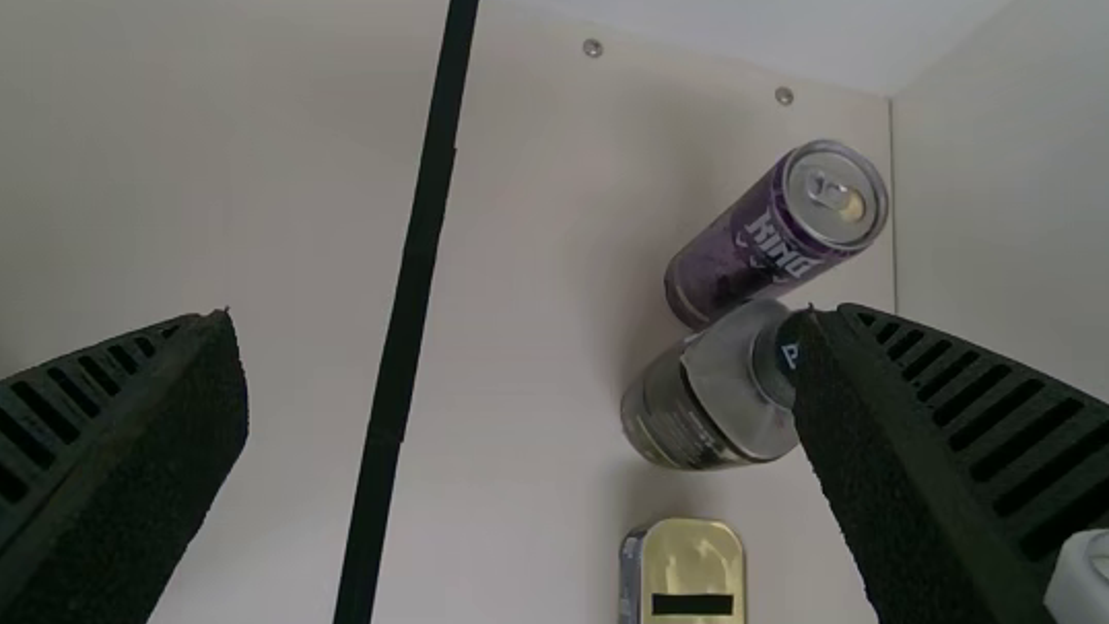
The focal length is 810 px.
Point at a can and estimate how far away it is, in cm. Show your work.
Position in the image: (817, 209)
Opposite edges: (748, 192), (799, 284)
Apparent size = √((799 - 748)² + (284 - 192)²) = 105 px
Actual size ≈ 5.1 cm
Distance from the camera = focal length × actual size / apparent size = 810 × 5.1 / 105 = 39.3 cm
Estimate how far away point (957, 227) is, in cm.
49.8
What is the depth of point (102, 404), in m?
0.09
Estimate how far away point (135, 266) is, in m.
0.43
